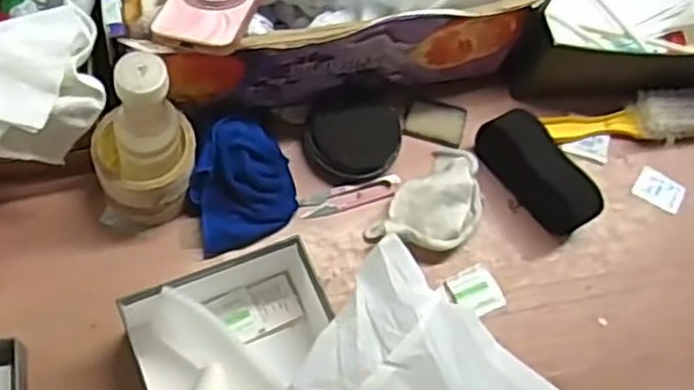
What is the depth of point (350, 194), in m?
0.720
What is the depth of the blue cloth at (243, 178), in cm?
69.4
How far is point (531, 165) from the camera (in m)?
0.698
